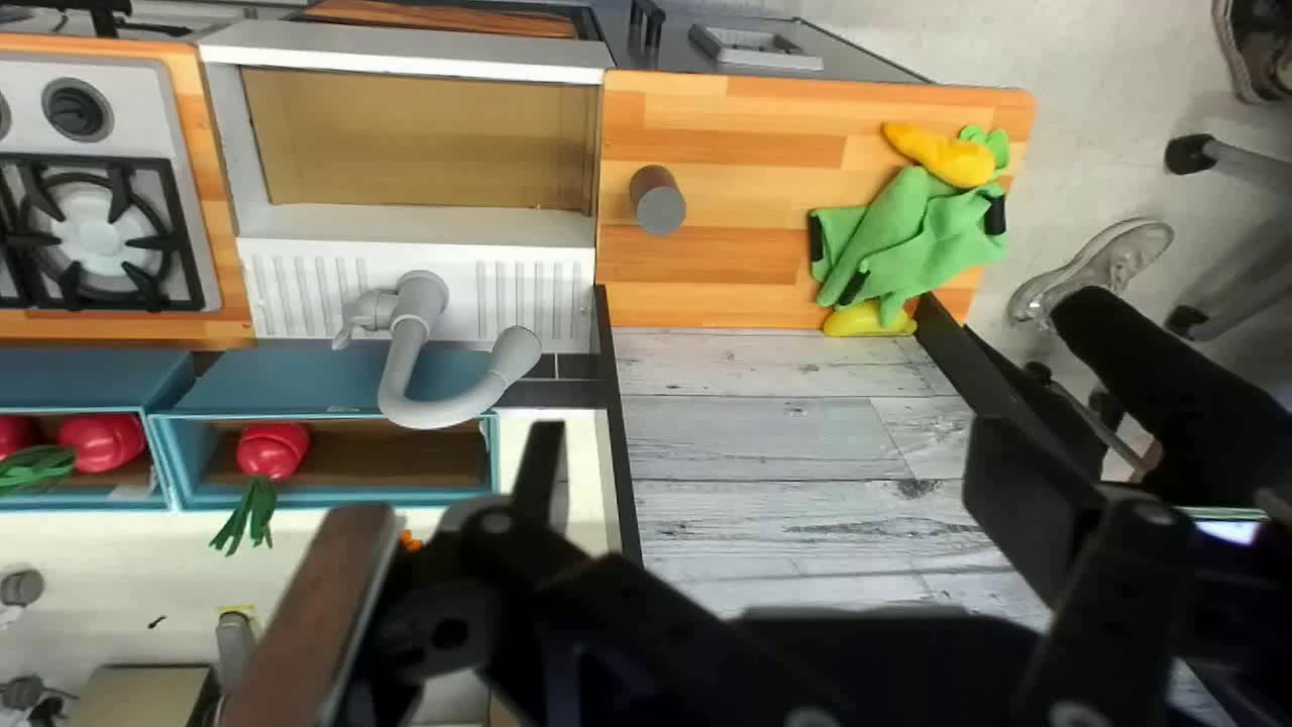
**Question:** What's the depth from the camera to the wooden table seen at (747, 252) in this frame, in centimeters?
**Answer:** Its depth is about 71.7 cm.

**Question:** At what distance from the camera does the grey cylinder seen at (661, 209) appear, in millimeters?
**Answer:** It's roughly 619 mm from the lens.

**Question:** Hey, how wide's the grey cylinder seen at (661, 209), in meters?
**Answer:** I'd put it at 0.043 m.

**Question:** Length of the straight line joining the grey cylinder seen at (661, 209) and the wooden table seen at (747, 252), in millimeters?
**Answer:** About 132 mm apart.

